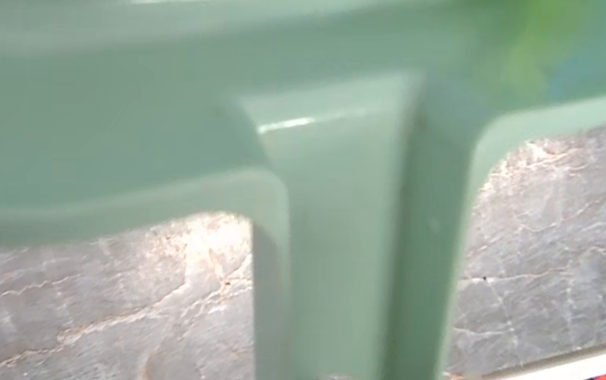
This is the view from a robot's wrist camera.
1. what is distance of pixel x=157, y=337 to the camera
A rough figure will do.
23cm
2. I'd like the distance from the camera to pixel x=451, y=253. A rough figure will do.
7cm
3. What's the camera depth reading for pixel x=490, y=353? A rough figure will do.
24cm
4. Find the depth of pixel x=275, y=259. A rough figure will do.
6cm
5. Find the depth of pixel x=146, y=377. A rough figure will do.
23cm
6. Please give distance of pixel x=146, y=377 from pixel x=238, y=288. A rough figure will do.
5cm
